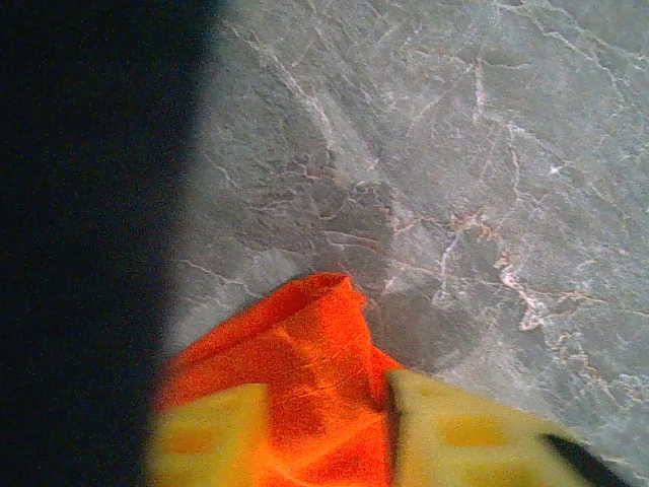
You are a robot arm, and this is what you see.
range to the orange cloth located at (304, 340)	10.1 cm
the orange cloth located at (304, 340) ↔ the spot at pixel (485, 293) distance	5.1 cm
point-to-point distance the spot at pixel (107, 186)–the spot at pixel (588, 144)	13.2 cm
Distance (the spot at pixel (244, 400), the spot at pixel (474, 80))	9.9 cm
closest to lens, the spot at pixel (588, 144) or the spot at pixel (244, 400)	the spot at pixel (244, 400)
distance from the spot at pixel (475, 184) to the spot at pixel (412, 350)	4.9 cm
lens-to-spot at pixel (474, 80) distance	10.6 cm
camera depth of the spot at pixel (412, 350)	11.1 cm
